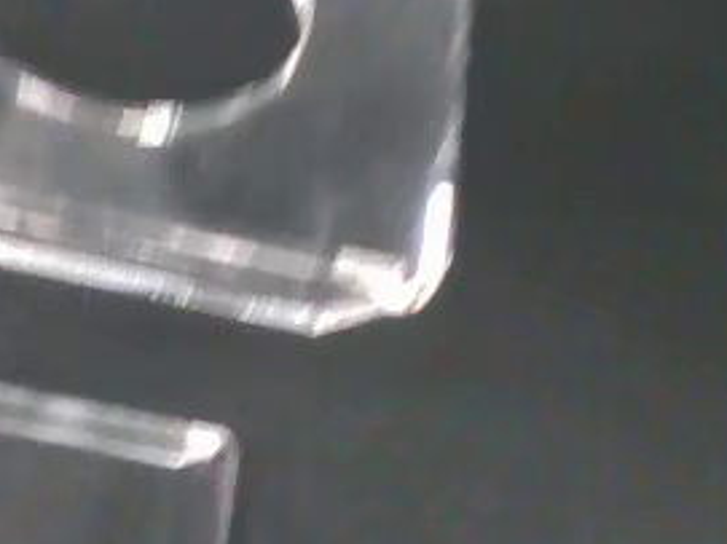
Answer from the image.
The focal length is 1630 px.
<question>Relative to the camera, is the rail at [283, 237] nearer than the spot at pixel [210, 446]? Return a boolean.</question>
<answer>True</answer>
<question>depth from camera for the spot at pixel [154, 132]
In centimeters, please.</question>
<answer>Approximately 19.0 centimeters.</answer>
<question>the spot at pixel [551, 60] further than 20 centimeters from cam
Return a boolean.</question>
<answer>True</answer>
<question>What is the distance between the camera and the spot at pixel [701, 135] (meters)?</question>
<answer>Approximately 0.481 meters.</answer>
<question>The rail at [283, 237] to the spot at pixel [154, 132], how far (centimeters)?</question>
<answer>Approximately 1.9 centimeters.</answer>
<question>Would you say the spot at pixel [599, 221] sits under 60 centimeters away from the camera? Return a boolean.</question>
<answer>True</answer>
